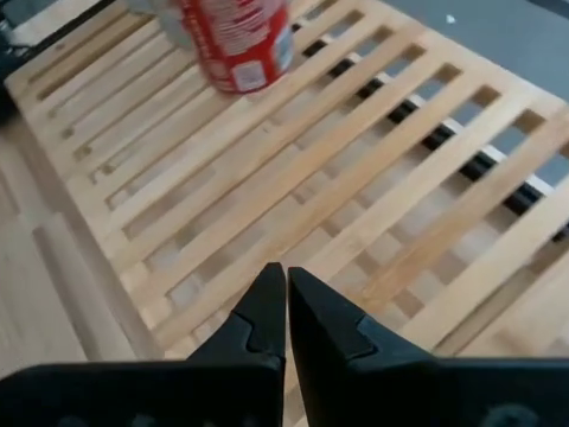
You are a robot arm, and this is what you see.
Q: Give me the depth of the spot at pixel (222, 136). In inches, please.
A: 9.8 inches
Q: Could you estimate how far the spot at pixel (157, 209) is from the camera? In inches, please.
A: 9.4 inches
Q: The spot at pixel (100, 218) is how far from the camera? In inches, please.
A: 9.3 inches
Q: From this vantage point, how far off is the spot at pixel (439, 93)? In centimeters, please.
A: 23.8 centimeters
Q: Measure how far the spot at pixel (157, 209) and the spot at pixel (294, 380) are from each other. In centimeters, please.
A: 13.1 centimeters
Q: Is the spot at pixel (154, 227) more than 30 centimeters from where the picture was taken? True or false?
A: false
